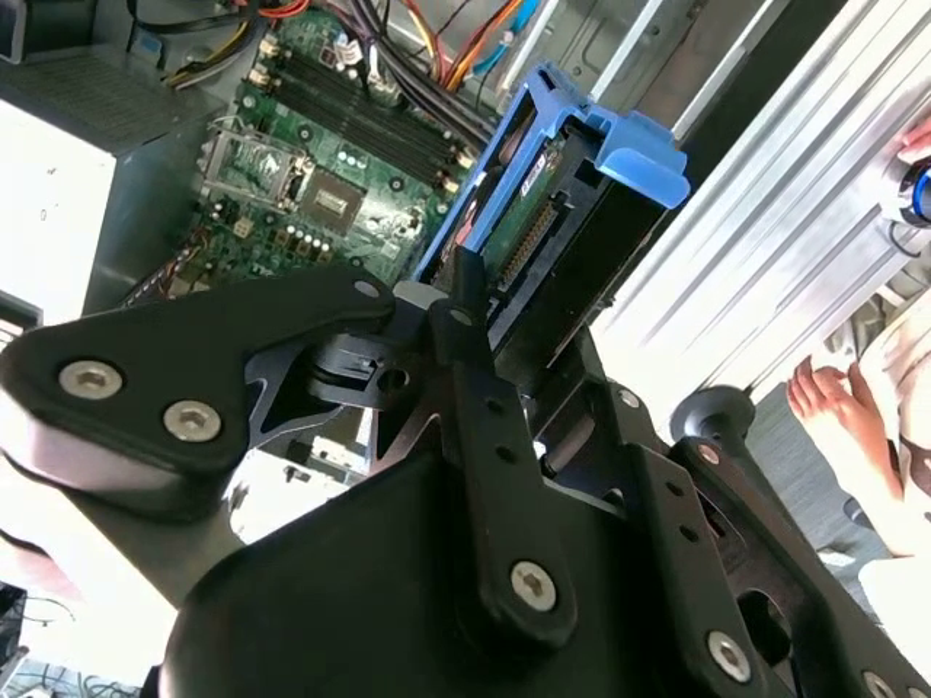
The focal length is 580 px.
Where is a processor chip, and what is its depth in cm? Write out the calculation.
Location: (330, 202)
Opposite edges: (307, 189), (356, 213)
Size in pixels = √((356 − 307)² + (213 − 189)²) = 55 px
Physical size ≈ 4.1 cm
Distance from the camera = focal length × physical size ÷ size in pixels = 580 × 4.1 ÷ 55 = 43.2 cm
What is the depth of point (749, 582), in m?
0.099
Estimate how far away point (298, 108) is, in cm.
40.4
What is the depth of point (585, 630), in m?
0.069
